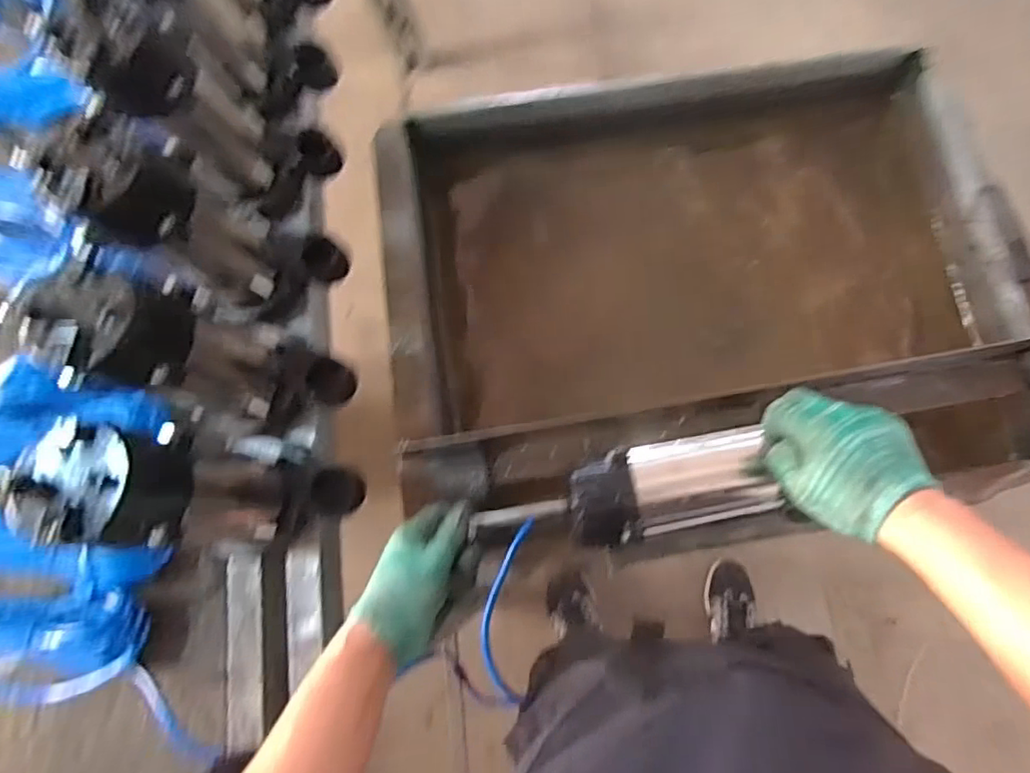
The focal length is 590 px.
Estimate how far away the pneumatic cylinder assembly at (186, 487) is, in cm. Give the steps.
Endpoints: (0, 480), (365, 500)
Actual size ≈ 33.2 cm
Apparent size = √((365 − 0)² + (500 − 480)²) = 366 px
Depth = focal length × actual size ÷ apparent size = 590 × 33.2 ÷ 366 = 53.5 cm
